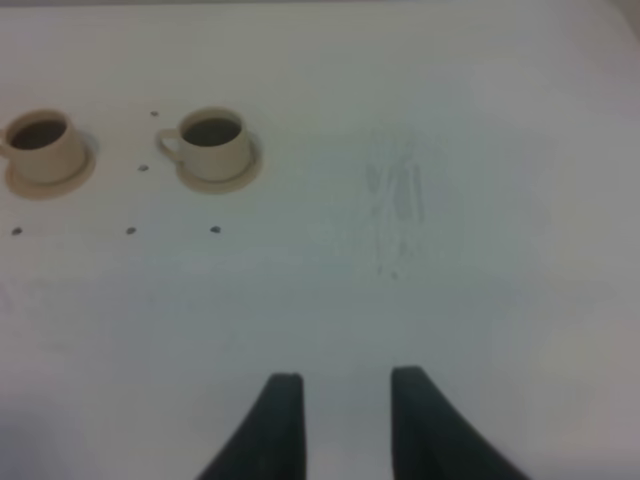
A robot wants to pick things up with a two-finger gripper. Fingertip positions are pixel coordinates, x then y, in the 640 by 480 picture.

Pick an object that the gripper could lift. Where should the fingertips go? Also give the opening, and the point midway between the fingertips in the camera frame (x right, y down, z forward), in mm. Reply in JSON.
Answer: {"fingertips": [[175, 176], [264, 151]], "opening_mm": 76, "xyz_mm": [-80, -66, 497]}

